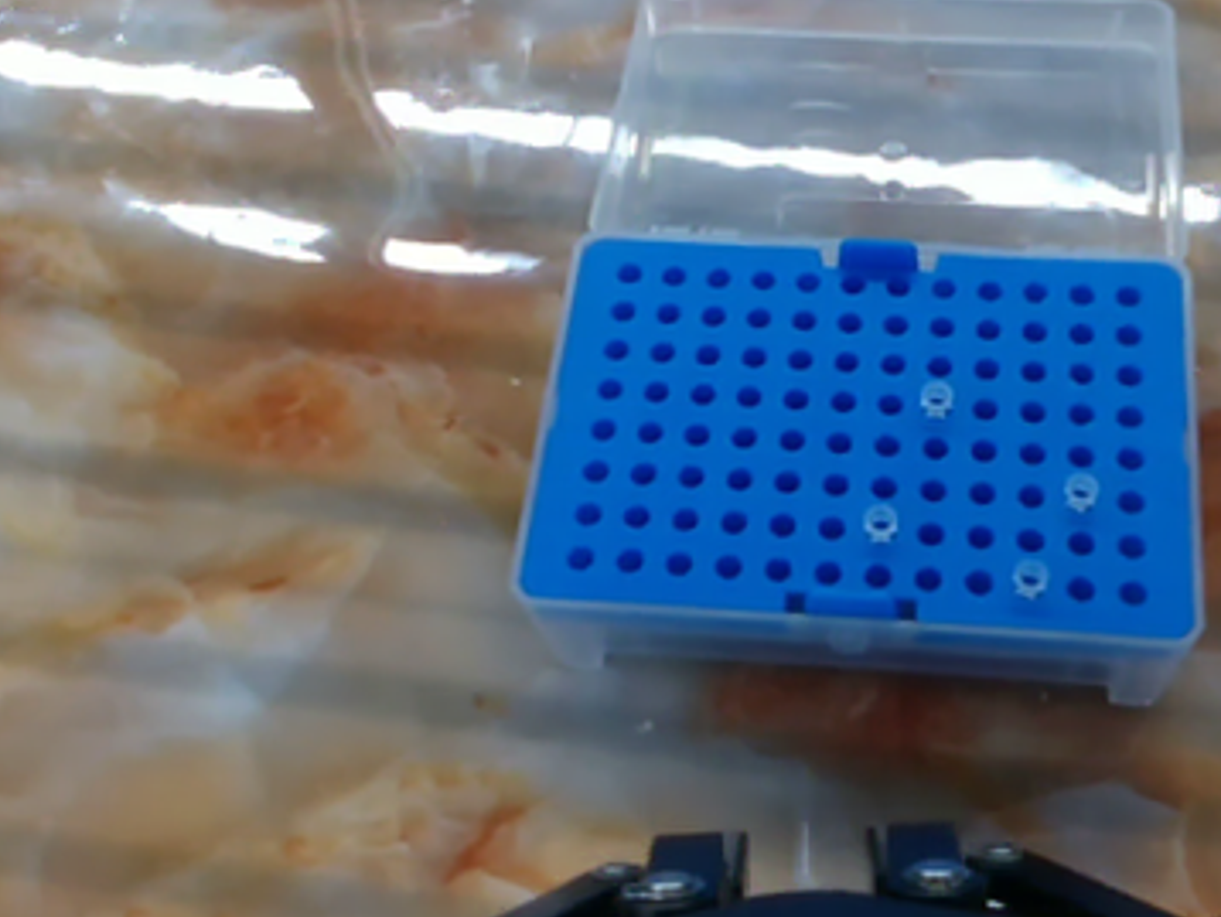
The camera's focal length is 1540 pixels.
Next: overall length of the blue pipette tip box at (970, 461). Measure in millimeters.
122 mm
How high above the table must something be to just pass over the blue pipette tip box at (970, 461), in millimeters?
36 mm
